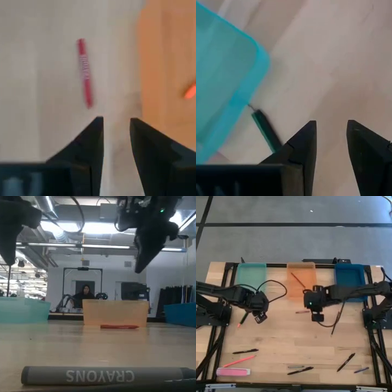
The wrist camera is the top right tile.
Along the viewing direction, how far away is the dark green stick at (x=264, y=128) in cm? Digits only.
25.0
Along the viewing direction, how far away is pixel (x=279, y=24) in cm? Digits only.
24.2
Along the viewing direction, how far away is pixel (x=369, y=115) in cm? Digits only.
22.9
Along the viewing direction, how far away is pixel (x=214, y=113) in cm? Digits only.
26.9
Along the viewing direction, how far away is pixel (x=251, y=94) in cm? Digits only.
25.5
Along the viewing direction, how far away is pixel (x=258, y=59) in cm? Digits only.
24.7
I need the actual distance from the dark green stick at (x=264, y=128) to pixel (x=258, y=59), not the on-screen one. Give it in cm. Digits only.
9.4
